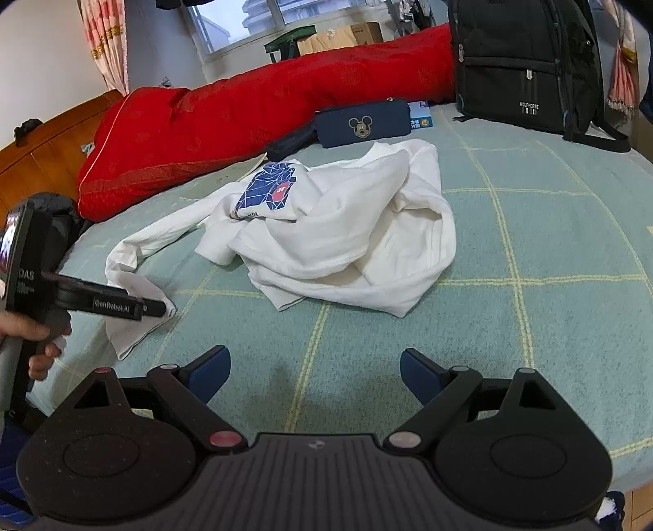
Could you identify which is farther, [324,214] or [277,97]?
[277,97]

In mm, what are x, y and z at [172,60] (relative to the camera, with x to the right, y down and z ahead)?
(-1178, -1790, 1771)

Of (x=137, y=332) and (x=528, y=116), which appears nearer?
(x=137, y=332)

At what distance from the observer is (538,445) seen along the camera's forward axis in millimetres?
45

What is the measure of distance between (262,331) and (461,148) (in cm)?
41.8

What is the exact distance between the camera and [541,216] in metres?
0.25

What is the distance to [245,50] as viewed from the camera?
6.575ft

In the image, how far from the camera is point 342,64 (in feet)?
2.15

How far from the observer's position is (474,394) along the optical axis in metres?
0.08

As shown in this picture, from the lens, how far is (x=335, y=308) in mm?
250

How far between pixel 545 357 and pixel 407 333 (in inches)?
4.16

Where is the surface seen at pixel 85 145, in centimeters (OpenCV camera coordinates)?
(-117.8, -68.9, 109.7)

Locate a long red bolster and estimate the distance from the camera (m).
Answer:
(245, 110), 0.730 m

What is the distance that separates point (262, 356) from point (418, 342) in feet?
0.39

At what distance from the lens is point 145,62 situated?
150.7cm

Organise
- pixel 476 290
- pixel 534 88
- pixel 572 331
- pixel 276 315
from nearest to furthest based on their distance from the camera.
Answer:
1. pixel 572 331
2. pixel 476 290
3. pixel 276 315
4. pixel 534 88

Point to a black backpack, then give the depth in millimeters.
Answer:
(526, 61), 372 millimeters

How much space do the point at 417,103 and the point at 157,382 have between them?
78.3cm

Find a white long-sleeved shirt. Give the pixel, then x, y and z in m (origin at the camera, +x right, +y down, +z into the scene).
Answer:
(351, 236), at (0.025, -0.033, 0.223)

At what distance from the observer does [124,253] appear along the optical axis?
1.369ft
